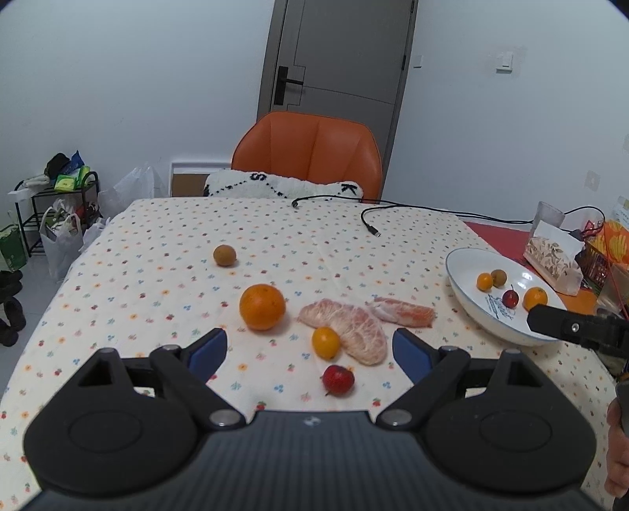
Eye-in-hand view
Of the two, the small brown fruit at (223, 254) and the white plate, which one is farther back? the white plate
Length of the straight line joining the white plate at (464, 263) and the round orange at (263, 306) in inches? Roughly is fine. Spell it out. twelve inches
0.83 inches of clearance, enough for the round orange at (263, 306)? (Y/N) N
